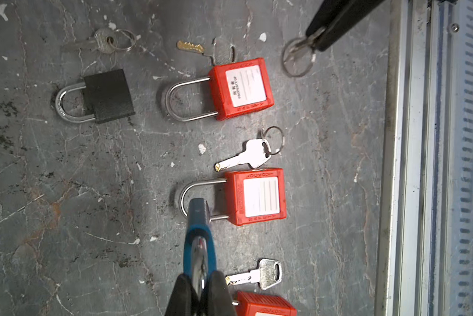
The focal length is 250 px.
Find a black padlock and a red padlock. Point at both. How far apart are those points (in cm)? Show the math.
Black padlock: pixel (106, 91), depth ≈ 17.7 cm
Red padlock: pixel (241, 94), depth ≈ 19.5 cm
Difference in the image plane ≈ 9.9 cm
Depth difference = 19.5 - 17.7 = 1.8 cm
Straight-line distance = √(difference in the image plane² + depth difference²) = √(9.9² + 1.8²) = 10.1 cm
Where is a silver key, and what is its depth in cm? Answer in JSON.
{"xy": [266, 275], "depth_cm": 21.3}
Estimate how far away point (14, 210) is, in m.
0.167
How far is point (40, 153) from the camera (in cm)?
17.3
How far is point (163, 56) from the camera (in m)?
0.201
